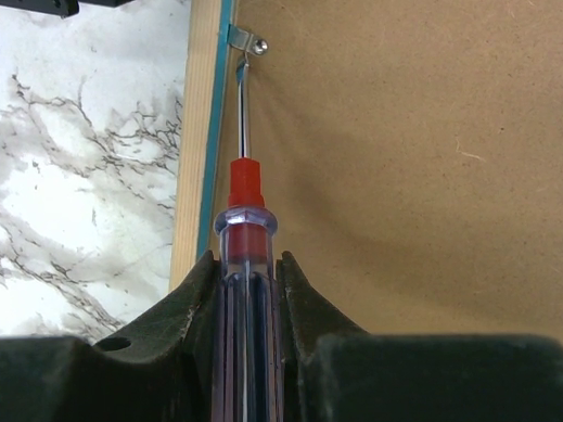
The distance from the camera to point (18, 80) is 25.2 cm.
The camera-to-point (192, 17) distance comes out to 18.5 cm.
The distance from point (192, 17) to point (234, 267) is 12.3 cm.
